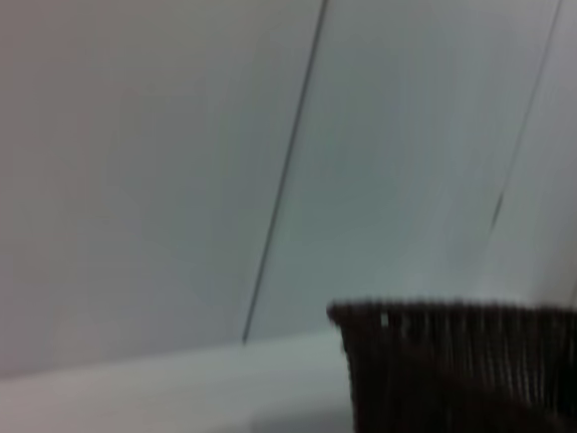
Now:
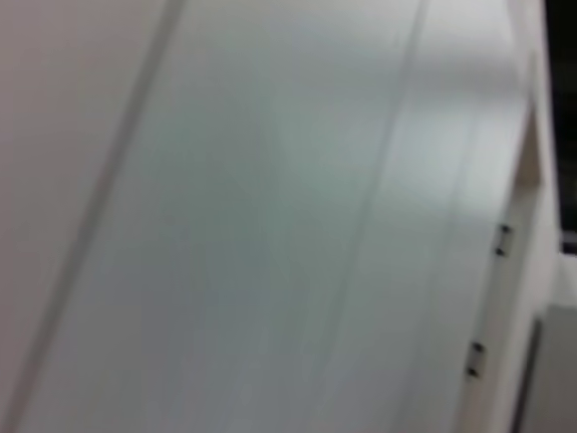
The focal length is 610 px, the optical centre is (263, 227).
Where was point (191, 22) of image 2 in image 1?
out of view
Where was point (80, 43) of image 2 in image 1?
out of view
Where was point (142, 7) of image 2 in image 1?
out of view
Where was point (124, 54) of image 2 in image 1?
out of view
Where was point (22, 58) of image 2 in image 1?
out of view
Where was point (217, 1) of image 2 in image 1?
out of view
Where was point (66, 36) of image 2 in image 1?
out of view
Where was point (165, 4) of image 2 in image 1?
out of view
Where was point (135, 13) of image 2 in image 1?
out of view
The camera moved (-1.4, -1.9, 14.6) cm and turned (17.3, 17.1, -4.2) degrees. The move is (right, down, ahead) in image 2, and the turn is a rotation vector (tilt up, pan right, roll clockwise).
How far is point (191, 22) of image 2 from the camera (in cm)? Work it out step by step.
In image 1: out of view, so can't triangulate
Depth by eye ≈ 25.4 cm
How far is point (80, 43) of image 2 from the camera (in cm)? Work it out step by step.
In image 1: out of view, so can't triangulate
Depth by eye ≈ 21.0 cm
